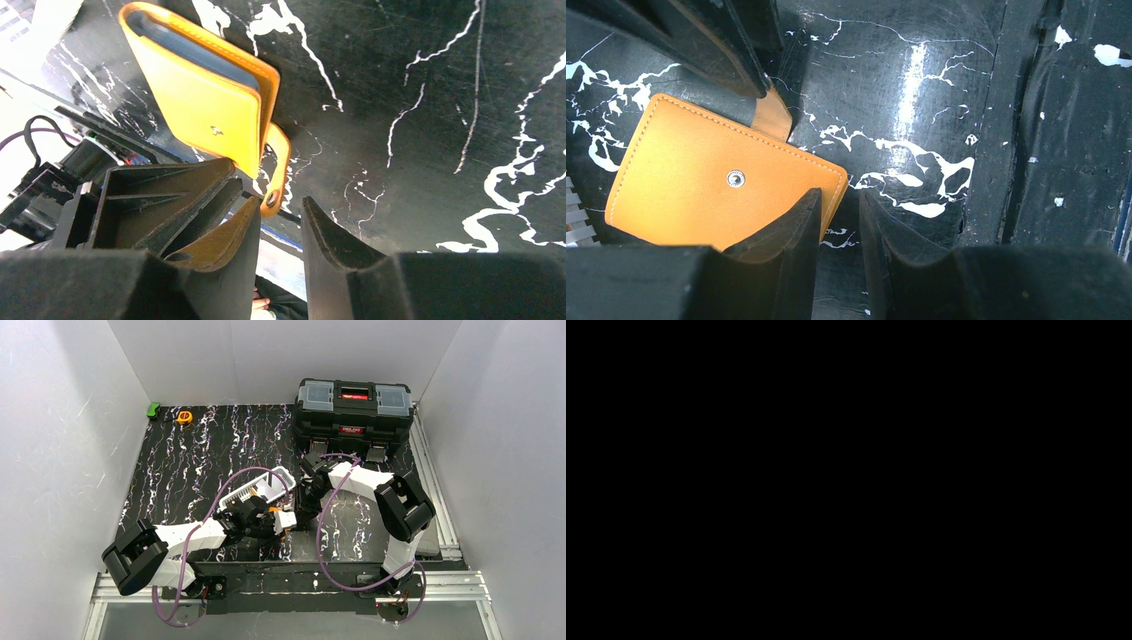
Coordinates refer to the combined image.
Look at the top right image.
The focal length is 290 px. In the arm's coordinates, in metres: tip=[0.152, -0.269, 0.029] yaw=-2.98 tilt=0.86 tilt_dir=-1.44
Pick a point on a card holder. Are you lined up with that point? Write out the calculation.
Card holder: at (698, 180)
Going straight down, the gripper lands at: (839, 196)
Error right in the image ≈ -0.069 m
Error up in the image ≈ 0.009 m
Image right, in the arm's axes = (cos(yaw), sin(yaw)) = (cos(-2.98), sin(-2.98)) = (-0.987, -0.161)
Image up, in the arm's axes = (-sin(yaw), cos(yaw)) = (0.161, -0.987)
Move = error right * image right + error up * image up = -0.069 * (-0.987, -0.161) + 0.009 * (0.161, -0.987) = (0.070, 0.002) m
New position = tip + move = (0.152, -0.269) + (0.070, 0.002) = (0.222, -0.267) m
Length of the move = sqrt(0.070^2 + 0.002^2) = 0.070 m
Lined up (within 0.02 m)? 0.070 >= 0.02, so no
